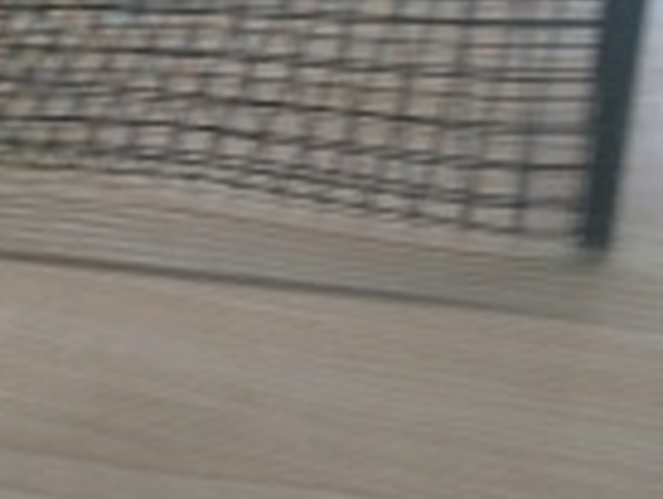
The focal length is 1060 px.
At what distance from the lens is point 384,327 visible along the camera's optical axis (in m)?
0.258

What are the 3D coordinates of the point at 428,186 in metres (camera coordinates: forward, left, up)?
(0.291, -0.025, 0.016)

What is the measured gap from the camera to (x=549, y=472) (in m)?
0.226

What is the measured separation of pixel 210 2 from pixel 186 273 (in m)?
0.131

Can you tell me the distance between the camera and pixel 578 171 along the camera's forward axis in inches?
11.35

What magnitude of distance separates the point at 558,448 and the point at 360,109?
12.8 cm

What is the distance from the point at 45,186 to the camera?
0.312 metres

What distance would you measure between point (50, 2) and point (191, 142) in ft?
0.365

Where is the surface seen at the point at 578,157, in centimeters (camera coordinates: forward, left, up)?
(29.3, -6.4, 2.4)

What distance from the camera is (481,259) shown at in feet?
0.890

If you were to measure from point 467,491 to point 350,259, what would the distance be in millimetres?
75

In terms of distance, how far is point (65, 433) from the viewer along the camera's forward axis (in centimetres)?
24.4

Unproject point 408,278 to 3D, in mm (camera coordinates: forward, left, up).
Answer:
(269, -18, -8)

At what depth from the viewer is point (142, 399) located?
0.249 meters

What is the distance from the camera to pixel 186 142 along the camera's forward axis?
1.043ft

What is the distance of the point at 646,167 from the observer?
0.945ft

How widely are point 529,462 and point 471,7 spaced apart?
0.172 metres
